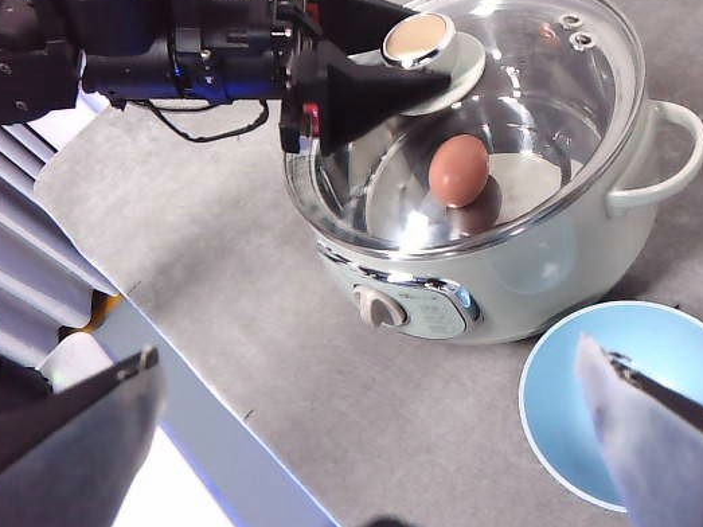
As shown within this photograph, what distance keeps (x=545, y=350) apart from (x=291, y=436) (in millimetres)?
207

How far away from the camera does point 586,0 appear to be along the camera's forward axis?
37.3 centimetres

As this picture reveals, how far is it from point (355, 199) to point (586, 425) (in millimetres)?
220

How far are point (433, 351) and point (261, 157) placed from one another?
0.316 meters

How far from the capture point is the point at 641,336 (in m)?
0.364

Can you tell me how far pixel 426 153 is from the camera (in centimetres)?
48.4

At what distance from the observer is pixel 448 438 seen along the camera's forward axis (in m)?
0.417

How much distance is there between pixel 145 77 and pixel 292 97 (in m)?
0.077

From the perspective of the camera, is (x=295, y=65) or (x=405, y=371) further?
(x=405, y=371)

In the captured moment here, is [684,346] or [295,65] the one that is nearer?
[295,65]

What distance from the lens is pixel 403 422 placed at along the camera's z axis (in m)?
0.436

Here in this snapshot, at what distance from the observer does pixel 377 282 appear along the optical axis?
36.8cm

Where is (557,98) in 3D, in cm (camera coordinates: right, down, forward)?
(14.4, -11.6, 41.8)

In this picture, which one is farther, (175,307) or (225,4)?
(175,307)

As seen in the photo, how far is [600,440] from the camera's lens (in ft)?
0.386

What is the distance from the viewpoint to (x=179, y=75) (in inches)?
12.59

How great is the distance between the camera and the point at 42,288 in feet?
5.411

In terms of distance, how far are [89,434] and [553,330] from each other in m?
0.313

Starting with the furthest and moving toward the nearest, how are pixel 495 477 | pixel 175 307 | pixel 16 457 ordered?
pixel 175 307
pixel 495 477
pixel 16 457

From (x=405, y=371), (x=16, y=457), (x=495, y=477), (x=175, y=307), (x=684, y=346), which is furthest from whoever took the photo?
(x=175, y=307)

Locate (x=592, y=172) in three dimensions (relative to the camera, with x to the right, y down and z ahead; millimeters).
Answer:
(128, -48, 316)

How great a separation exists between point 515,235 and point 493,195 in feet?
0.467

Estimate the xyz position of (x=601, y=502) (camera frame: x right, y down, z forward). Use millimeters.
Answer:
(130, 124, 315)
